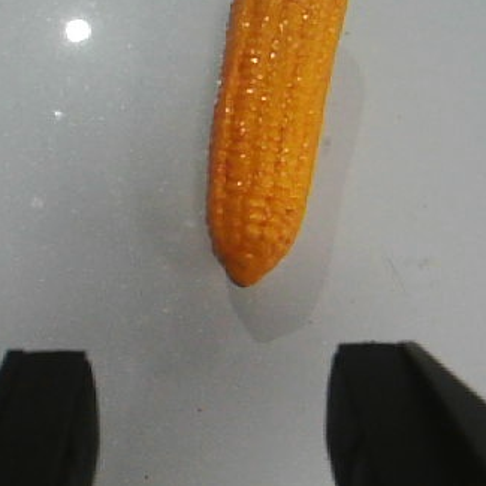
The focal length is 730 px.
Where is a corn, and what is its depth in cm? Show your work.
Pixel: (289, 3)
Edge pixels: (215, 104), (320, 125)
Apparent span = √((320 − 215)² + (125 − 104)²) = 107 px
True span ≈ 4.1 cm
Distance from the camera = focal length × true span ÷ apparent span = 730 × 4.1 ÷ 107 = 28.0 cm
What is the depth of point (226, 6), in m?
0.334
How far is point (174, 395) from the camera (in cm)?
28.2
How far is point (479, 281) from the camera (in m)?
0.290
